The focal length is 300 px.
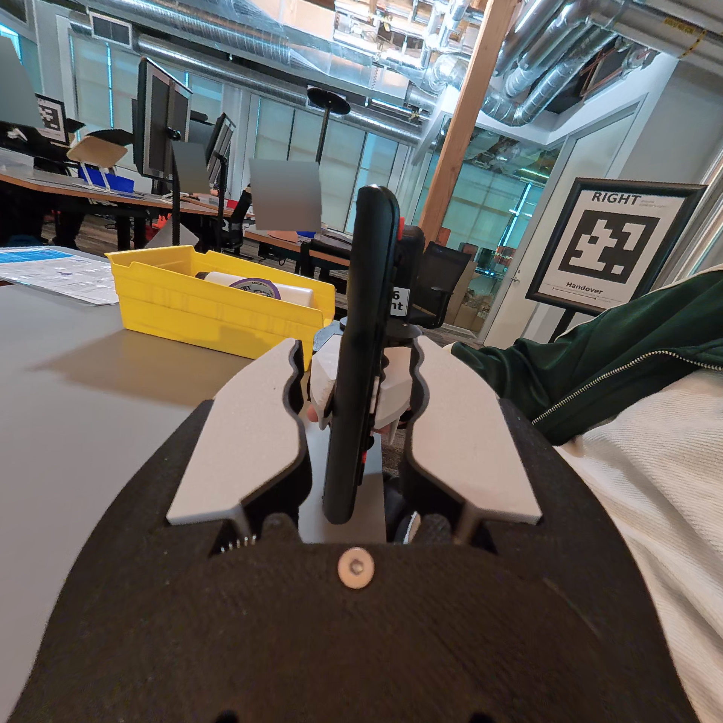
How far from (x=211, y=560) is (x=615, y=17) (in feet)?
10.329

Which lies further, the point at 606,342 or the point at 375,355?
the point at 606,342

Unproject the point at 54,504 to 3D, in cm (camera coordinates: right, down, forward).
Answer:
(-20.3, 9.4, 20.0)

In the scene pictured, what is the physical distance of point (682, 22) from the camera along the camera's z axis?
5.833 feet

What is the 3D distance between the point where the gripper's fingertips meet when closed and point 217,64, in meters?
7.258

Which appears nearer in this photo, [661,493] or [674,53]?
[661,493]

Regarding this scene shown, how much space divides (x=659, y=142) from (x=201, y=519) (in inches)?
139.80

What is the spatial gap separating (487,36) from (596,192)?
8.194ft

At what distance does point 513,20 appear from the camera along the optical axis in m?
2.435

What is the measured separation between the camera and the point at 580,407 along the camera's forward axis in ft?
1.089

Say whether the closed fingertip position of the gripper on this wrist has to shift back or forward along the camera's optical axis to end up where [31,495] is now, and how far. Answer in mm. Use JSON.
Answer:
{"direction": "forward", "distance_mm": 57}

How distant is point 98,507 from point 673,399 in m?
0.443

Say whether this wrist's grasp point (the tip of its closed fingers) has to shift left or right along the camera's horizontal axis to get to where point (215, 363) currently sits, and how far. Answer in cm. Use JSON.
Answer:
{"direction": "left", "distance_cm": 19.8}

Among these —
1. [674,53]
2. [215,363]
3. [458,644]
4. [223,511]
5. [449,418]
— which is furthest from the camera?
[674,53]

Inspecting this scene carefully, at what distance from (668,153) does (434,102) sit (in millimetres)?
3101

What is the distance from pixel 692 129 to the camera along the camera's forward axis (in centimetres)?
219.9

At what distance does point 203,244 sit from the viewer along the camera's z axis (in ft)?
12.137

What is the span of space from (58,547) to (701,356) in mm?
462

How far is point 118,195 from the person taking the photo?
7.097 ft

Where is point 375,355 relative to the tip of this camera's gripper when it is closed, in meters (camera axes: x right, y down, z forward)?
(0.008, 0.006, 0.000)

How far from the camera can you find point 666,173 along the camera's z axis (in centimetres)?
230.2

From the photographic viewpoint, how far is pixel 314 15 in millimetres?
3534

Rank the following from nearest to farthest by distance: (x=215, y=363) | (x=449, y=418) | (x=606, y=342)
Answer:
(x=449, y=418) → (x=606, y=342) → (x=215, y=363)

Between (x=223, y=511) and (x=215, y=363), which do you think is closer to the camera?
(x=223, y=511)

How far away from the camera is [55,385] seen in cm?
29.7

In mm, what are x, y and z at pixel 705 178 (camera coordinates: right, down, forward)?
(2451, -1305, 2161)

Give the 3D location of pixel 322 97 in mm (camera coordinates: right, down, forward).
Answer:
(-353, -2387, 2745)
